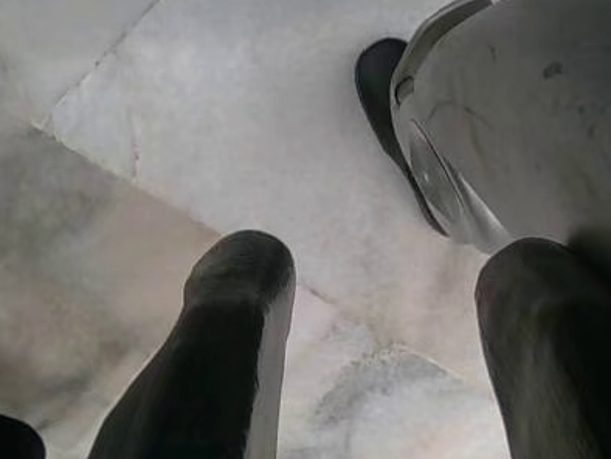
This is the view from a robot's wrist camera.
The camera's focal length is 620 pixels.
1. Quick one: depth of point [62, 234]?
61.2 cm.
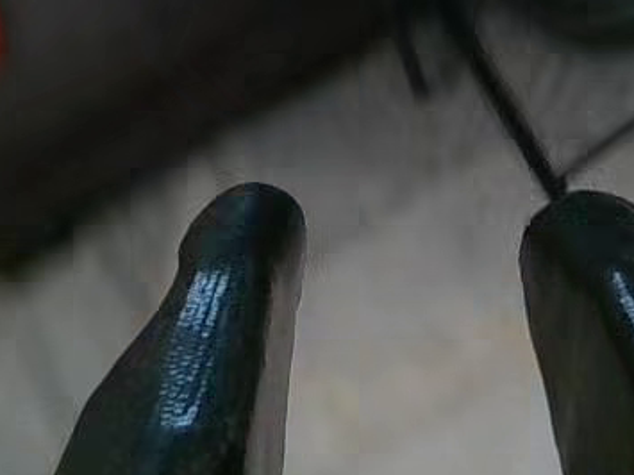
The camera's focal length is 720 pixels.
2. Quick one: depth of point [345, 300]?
87.5 cm.
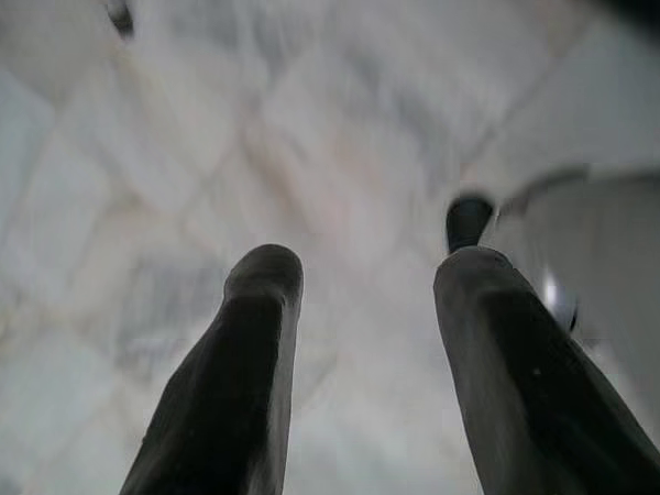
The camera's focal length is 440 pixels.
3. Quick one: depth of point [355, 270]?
60.1 cm.
